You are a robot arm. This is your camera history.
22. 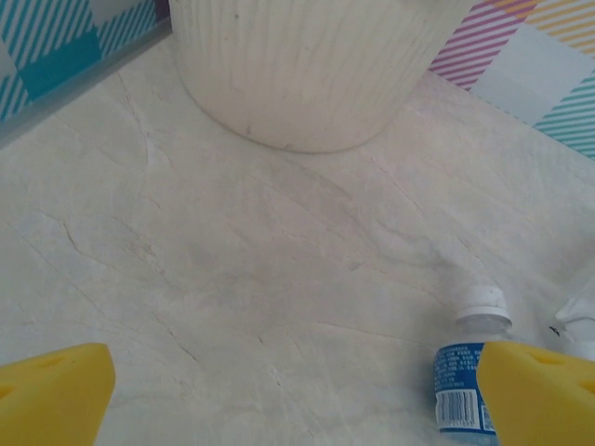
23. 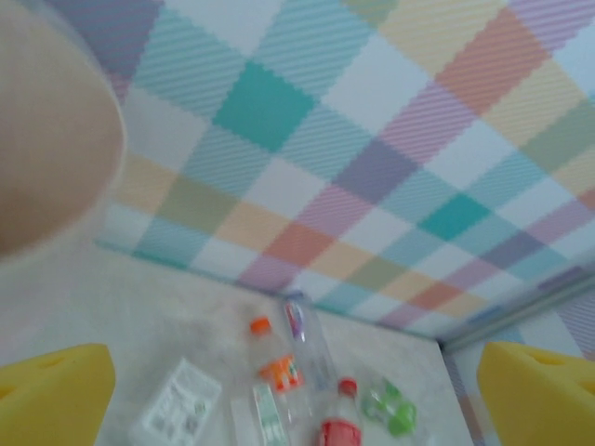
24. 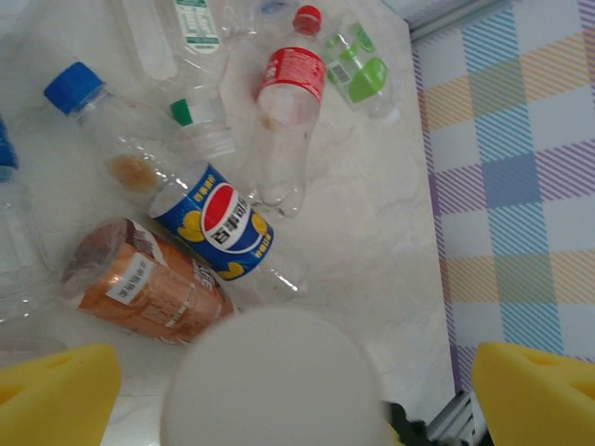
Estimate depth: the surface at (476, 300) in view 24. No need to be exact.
Roughly 70 cm from the viewpoint.
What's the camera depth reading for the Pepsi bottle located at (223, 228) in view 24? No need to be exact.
26 cm, roughly.
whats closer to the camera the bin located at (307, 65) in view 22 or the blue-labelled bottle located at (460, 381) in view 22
It looks like the blue-labelled bottle is nearer.
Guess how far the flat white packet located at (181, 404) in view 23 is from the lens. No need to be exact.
Somewhere near 41 cm.
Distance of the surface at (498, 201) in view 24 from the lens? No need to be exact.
Somewhere near 67 cm.
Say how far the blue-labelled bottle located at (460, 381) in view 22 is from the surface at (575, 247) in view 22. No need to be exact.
Straight line: 23 cm.
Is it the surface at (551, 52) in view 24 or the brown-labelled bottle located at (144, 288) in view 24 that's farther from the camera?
The surface at (551, 52) in view 24 lies farther out.
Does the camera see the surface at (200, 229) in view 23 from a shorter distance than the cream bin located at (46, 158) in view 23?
No
